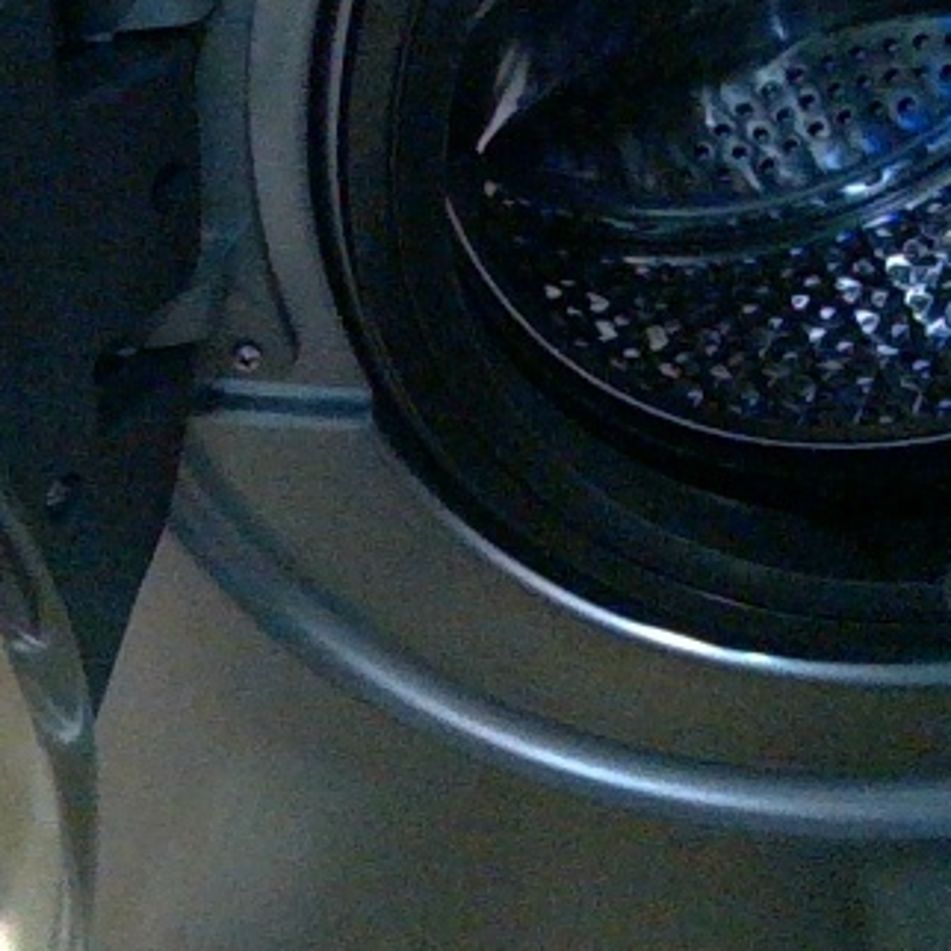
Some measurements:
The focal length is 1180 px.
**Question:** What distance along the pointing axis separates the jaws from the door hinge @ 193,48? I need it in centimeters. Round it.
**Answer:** 20 centimeters

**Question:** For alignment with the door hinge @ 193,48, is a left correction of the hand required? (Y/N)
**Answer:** Y

